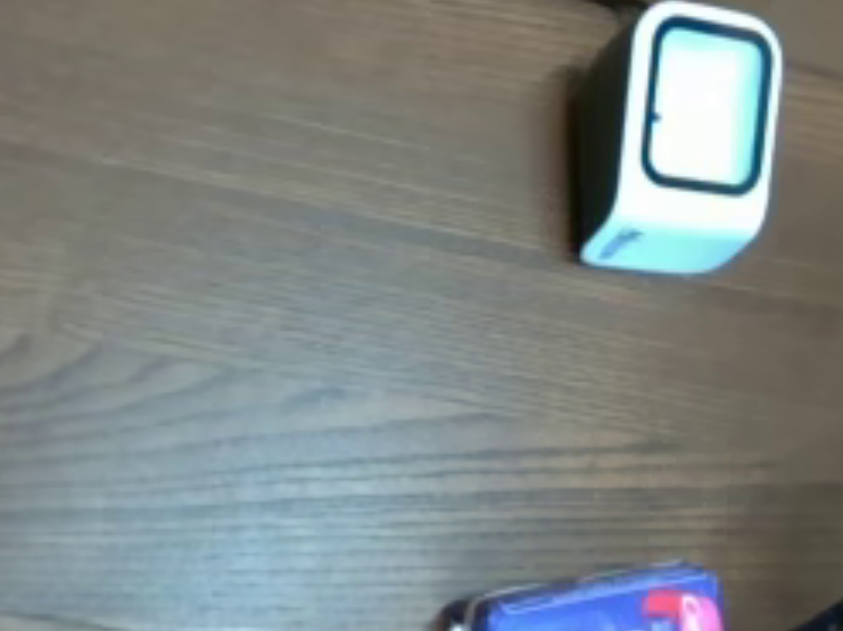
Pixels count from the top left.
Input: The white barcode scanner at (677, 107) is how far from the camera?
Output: It's roughly 55.5cm from the lens.
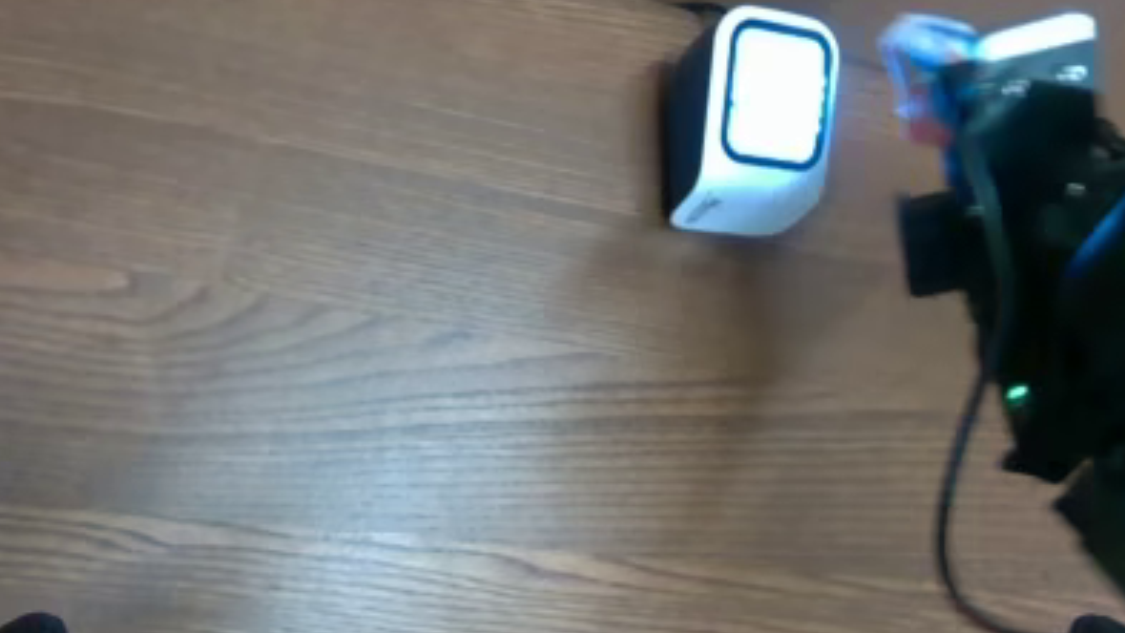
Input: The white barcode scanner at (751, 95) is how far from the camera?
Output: It's roughly 55.5cm from the lens.
